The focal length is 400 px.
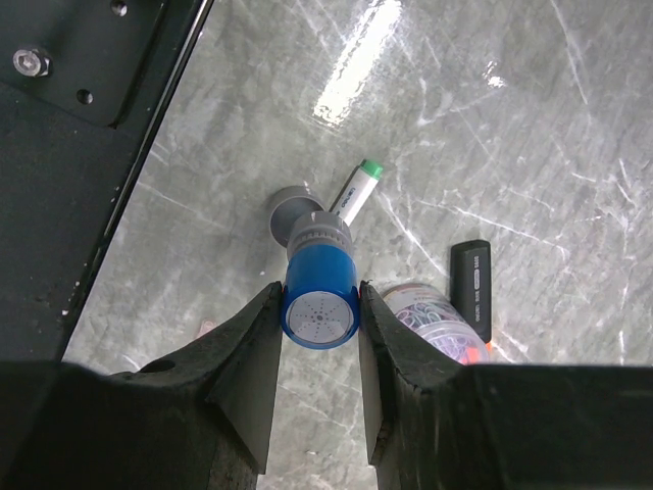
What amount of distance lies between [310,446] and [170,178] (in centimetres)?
21.8

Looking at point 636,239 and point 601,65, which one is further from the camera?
point 636,239

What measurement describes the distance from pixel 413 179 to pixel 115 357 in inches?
8.15

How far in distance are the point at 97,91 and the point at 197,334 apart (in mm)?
142

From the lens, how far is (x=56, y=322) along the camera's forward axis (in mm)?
223

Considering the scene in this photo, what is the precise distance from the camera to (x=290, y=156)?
213 mm

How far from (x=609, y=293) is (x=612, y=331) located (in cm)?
4.0

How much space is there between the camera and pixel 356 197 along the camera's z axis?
222mm

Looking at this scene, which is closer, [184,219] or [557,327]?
[184,219]

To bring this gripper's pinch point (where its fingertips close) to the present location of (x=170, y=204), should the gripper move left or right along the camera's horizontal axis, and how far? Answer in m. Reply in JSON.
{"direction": "left", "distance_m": 0.081}

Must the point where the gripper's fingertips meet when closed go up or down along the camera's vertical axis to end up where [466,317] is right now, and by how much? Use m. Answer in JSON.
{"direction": "down", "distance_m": 0.031}

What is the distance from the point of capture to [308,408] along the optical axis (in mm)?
121

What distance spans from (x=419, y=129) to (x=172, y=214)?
142 mm

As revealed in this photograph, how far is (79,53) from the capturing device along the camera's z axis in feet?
0.555

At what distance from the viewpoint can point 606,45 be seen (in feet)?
0.731

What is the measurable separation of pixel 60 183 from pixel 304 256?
0.447 feet

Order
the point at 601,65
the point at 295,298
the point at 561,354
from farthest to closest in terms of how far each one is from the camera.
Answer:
the point at 561,354
the point at 601,65
the point at 295,298

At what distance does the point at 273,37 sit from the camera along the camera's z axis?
0.621 feet

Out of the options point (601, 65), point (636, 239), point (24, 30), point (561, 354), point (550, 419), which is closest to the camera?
point (550, 419)

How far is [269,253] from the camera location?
0.233 m

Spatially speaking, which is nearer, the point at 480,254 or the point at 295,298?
the point at 295,298

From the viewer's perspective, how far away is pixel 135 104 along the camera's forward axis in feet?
0.614

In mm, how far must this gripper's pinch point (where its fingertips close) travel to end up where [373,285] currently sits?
111

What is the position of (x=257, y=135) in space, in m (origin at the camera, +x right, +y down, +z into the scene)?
(-0.039, -0.055, 0.205)

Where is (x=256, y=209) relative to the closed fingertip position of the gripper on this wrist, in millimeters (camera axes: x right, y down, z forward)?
(-37, -37, 72)

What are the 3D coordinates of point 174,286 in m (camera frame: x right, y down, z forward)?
(-0.091, 0.025, 0.229)

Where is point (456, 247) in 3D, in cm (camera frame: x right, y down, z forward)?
(7.7, 0.3, 25.4)
